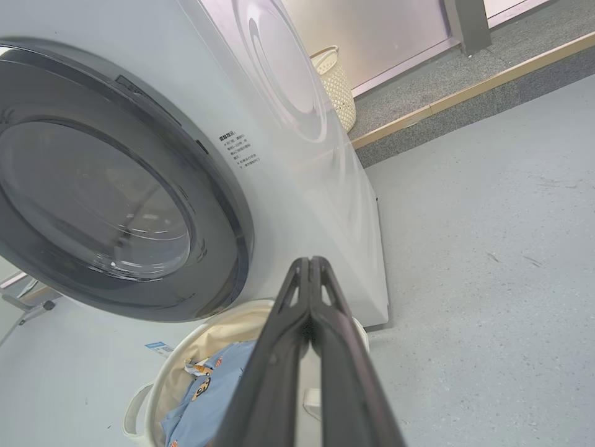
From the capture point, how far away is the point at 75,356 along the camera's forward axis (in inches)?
50.28

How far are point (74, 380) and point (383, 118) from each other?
4.802 feet

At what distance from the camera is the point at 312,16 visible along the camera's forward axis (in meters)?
1.096

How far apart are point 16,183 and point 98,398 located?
813 millimetres

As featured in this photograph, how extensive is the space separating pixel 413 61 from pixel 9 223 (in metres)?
1.252

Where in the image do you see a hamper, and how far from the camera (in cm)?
(336, 84), 96.8 cm

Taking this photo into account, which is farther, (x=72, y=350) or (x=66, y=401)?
(x=72, y=350)

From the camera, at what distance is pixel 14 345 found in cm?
179.5

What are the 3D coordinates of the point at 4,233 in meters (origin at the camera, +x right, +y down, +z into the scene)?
(-0.491, 0.016, 0.515)

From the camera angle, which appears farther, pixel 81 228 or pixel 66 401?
pixel 66 401

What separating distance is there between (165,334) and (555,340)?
0.756m

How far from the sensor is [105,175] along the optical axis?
483 millimetres

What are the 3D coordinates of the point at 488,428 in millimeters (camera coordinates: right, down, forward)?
(268, 288, 411)

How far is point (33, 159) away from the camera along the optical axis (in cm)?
46.5

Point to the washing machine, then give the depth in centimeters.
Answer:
(312, 204), 42.8 centimeters

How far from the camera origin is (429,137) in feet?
3.250

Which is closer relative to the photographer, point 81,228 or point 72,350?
point 81,228

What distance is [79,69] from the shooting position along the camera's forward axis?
306 millimetres

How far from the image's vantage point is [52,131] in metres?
0.414
